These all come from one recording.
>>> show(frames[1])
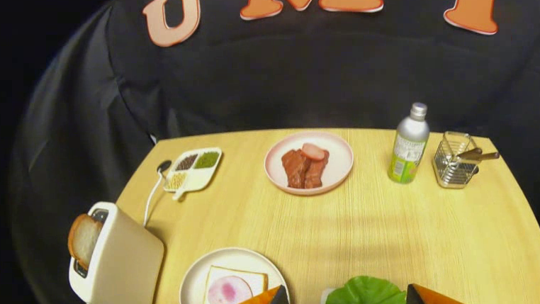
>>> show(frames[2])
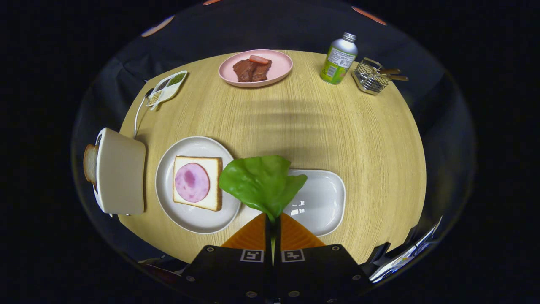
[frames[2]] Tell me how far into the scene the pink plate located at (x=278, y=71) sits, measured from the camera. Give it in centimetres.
Approx. 31.1 cm
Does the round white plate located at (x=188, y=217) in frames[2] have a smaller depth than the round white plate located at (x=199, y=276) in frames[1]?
Yes
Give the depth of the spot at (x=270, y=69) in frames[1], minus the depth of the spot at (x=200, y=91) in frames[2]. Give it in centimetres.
37.3 cm
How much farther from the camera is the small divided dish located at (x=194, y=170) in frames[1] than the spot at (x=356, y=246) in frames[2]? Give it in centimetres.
41.8 cm
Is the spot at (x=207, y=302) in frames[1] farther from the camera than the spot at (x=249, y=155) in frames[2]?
Yes
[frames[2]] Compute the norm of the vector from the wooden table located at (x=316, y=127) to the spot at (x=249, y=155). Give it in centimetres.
Approx. 15.4 cm
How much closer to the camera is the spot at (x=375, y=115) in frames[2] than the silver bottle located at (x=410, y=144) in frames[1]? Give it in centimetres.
7.7 cm
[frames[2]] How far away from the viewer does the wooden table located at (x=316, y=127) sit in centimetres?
Approx. 27.4 cm
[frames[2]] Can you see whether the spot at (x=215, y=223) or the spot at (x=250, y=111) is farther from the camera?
The spot at (x=250, y=111)
